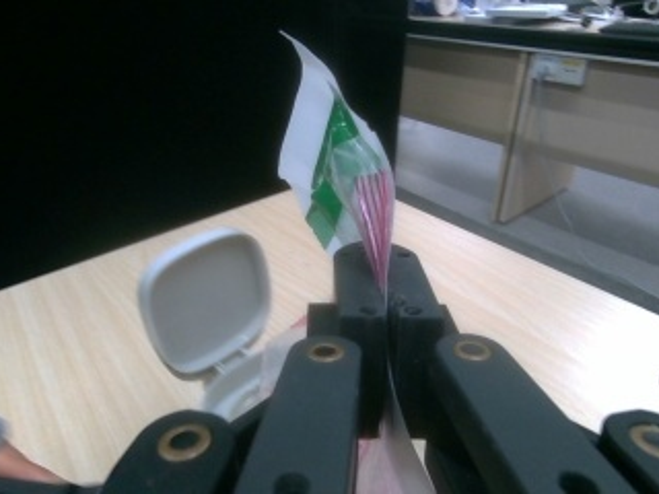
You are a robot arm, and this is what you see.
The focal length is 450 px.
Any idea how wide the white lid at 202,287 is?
7.5 centimetres
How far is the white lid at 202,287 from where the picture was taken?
24.2 centimetres
